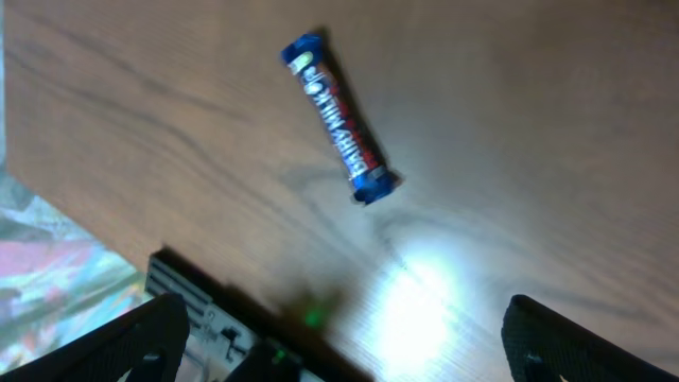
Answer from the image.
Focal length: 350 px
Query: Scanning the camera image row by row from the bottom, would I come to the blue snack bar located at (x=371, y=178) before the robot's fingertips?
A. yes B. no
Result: B
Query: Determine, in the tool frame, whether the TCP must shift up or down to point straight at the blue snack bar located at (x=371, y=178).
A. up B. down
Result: B
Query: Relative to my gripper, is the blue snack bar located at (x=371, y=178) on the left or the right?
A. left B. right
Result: B
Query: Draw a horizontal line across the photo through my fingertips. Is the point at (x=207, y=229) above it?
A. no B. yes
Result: B
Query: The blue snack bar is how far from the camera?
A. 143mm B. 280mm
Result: B
